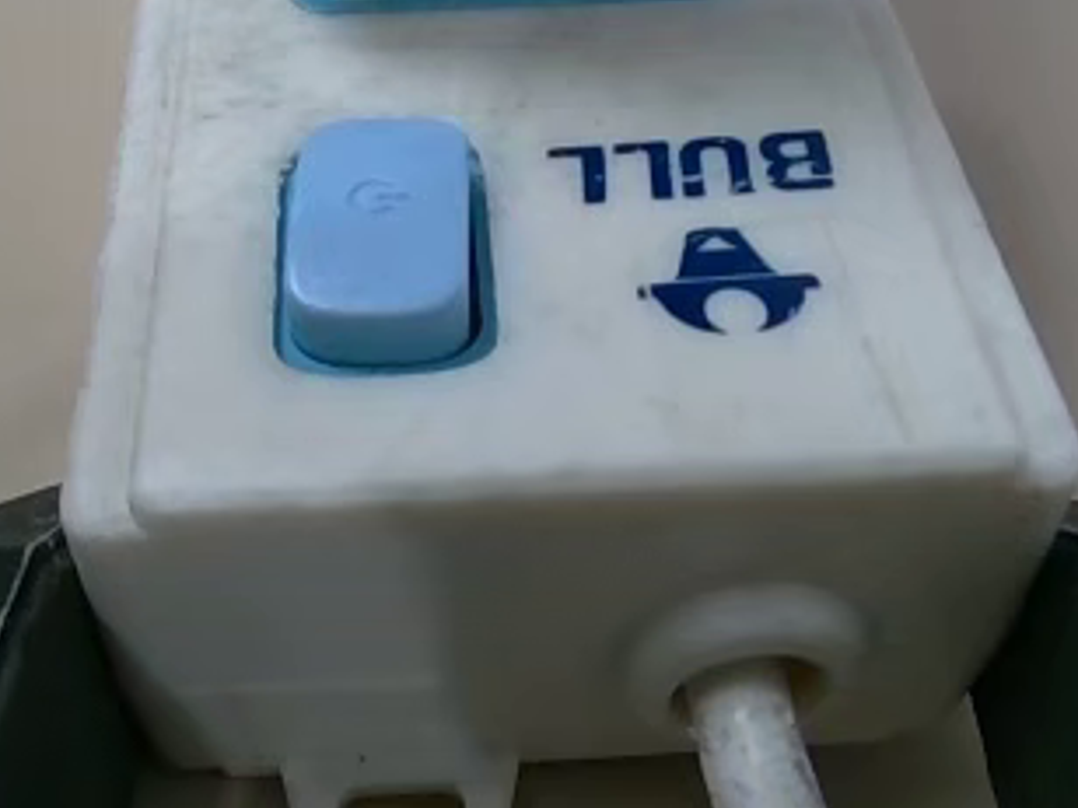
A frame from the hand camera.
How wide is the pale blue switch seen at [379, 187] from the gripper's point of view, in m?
Probably around 0.011 m.
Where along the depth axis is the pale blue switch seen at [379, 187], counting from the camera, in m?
The camera is 0.082 m from the pale blue switch seen at [379, 187].
